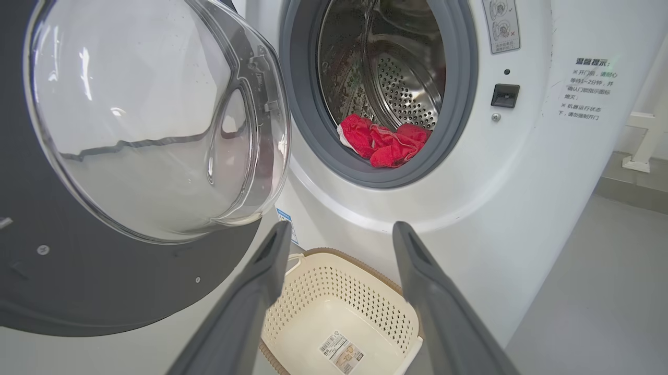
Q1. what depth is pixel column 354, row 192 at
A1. around 0.486 m

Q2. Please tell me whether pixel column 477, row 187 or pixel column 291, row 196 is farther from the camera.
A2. pixel column 291, row 196

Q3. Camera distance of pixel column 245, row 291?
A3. around 0.075 m

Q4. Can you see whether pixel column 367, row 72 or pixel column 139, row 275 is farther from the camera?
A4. pixel column 367, row 72

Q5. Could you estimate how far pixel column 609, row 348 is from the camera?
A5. around 0.463 m

